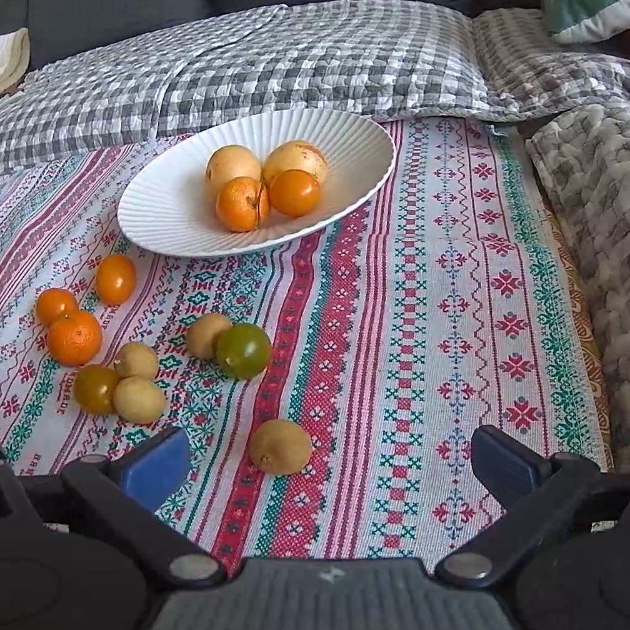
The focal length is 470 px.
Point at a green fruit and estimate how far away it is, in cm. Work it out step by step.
Pixel: (241, 348)
Edges: (219, 365), (268, 337)
Apparent size = sqrt((268 - 219)^2 + (365 - 337)^2) = 56 px
True size ≈ 2.9 cm
Depth = focal length * true size / apparent size = 470 * 2.9 / 56 = 24.3 cm
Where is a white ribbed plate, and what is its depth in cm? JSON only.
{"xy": [165, 210], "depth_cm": 33.6}
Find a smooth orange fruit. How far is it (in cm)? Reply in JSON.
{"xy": [75, 334], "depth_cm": 25.8}
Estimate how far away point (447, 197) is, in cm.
33.4
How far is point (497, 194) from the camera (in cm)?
33.3
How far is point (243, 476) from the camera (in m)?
0.207
